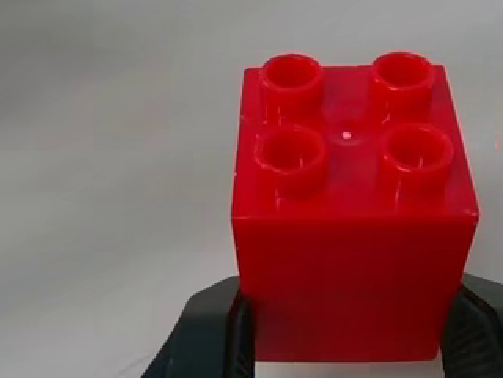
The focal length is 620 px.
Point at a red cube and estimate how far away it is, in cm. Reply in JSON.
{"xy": [354, 222], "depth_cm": 7.7}
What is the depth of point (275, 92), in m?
0.084
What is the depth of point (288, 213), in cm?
7.7
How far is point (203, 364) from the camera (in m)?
0.071
